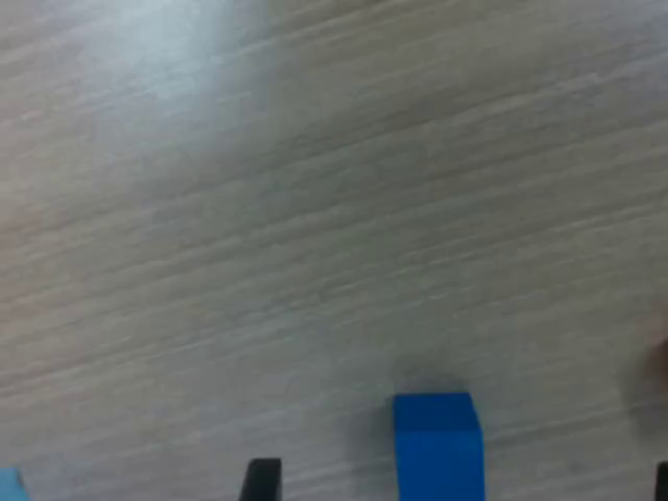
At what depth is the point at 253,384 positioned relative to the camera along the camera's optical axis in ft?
0.698

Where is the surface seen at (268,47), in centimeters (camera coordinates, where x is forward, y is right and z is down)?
(19.2, -1.9, -6.1)

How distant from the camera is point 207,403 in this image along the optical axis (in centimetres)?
21.5

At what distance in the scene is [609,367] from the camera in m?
0.204

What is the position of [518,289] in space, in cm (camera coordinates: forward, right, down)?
(20.1, 5.8, 1.2)

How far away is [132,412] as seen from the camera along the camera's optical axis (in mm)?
217

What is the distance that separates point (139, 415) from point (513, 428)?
124 millimetres

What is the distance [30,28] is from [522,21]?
14.6 cm

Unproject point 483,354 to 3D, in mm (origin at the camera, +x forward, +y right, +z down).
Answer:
(205, 48, 33)

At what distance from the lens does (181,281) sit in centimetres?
20.8

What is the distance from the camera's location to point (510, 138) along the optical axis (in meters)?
0.192

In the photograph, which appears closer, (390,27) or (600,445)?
(390,27)

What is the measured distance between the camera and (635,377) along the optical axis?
0.204m

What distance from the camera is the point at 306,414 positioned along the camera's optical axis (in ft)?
0.700

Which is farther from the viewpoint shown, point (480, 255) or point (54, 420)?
point (54, 420)

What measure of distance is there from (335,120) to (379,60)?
0.022 meters

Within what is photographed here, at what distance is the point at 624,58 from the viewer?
186 millimetres

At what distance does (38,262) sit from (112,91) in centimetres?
6.1

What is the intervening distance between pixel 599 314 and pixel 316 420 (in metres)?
0.097

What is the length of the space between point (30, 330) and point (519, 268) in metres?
0.160

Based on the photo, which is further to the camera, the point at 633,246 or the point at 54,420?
the point at 54,420
